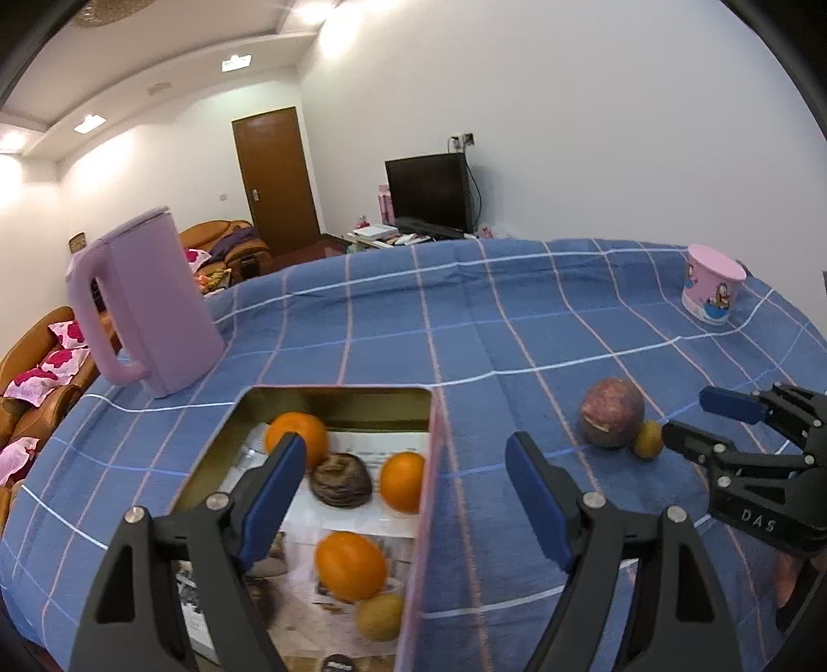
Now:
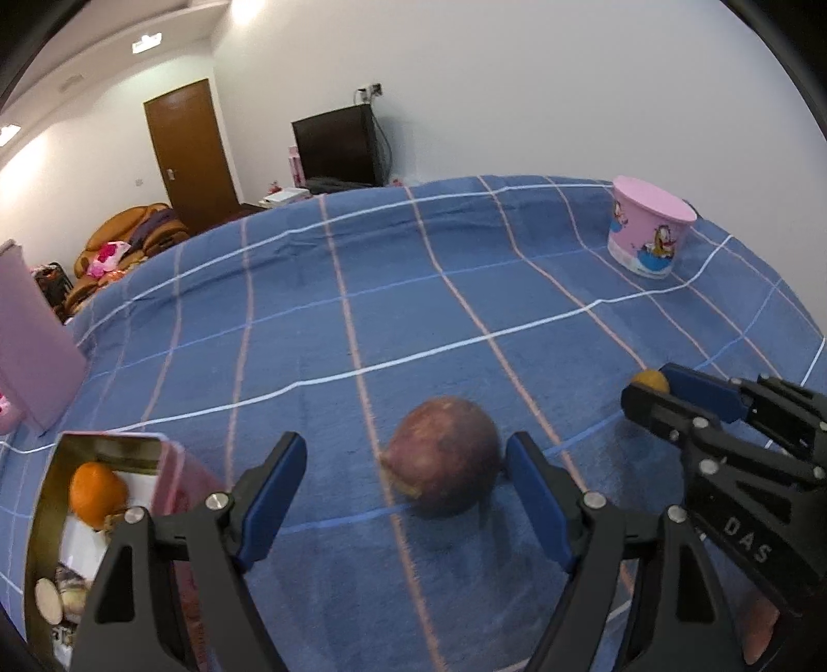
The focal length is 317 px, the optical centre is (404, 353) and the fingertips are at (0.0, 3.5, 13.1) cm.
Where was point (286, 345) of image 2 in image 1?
[470, 347]
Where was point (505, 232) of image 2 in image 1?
[612, 285]
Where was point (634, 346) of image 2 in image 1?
[703, 367]
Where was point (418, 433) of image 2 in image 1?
[608, 394]
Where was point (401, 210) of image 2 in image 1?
[542, 260]
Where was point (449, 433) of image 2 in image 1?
[626, 394]
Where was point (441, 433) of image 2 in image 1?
[622, 394]
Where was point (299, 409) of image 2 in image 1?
[500, 389]
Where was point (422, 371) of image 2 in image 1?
[578, 372]
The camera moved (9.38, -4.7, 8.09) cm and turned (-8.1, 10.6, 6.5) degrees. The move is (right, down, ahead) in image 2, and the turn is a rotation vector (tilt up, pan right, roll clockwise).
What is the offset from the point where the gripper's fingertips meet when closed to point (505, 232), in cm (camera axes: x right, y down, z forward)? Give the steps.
In image 1: (612, 285)
Lens distortion: too large to triangulate
Depth by eye ≈ 29.6 cm
Right of the camera ≈ 10.4 cm
Down from the camera ≈ -12.4 cm
From the fingertips = (right, down, depth) - fingertips = (10.4, -12.4, 29.6) - (0.0, 3.5, 13.1) = (10.4, -15.9, 16.5) cm
Between the fingers? no
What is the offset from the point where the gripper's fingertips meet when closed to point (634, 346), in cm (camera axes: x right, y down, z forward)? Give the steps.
In image 1: (703, 367)
Lens distortion: too large to triangulate
Depth by eye ≈ 18.0 cm
Right of the camera ≈ 16.3 cm
Down from the camera ≈ -0.5 cm
From the fingertips = (right, down, depth) - fingertips = (16.3, -0.5, 18.0) - (0.0, 3.5, 13.1) = (16.3, -4.0, 4.9) cm
Between the fingers? no
